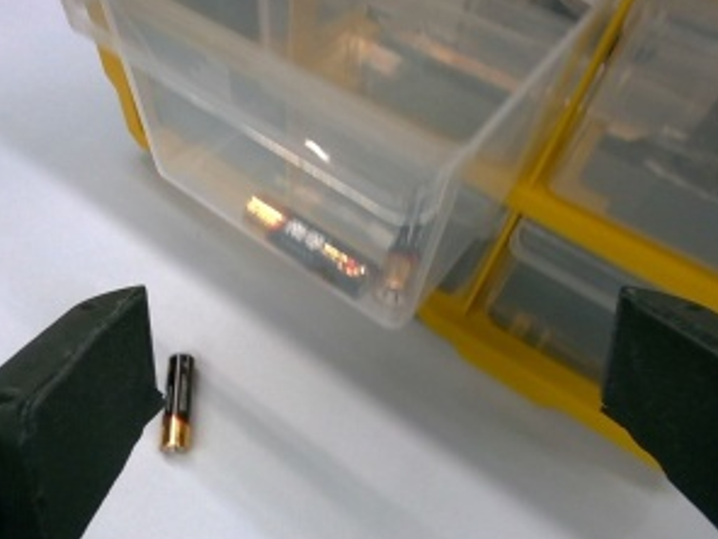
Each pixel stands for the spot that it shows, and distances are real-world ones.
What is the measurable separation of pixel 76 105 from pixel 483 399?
1.194 ft

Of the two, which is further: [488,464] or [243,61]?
[488,464]

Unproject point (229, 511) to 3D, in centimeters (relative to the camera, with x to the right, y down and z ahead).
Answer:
(-6.0, 11.1, 23.8)

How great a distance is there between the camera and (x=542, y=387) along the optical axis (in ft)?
0.891

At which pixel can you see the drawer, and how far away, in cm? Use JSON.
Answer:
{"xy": [304, 144], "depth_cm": 12.0}

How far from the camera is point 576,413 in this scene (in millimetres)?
270

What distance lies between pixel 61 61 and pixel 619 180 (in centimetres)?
43.8

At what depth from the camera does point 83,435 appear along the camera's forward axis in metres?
0.071

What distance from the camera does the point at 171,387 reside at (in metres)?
0.259

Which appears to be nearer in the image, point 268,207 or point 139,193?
point 268,207

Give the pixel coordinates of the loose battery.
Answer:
(173, 399)

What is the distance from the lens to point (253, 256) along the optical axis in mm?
326

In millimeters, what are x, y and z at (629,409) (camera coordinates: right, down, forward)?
(47, 24, 94)

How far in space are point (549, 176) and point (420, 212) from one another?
112 mm

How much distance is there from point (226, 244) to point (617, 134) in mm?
227

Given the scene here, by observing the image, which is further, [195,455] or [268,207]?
[195,455]

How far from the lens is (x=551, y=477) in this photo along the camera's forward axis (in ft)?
0.859

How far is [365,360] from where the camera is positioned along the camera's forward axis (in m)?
0.291

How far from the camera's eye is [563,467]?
0.265 m
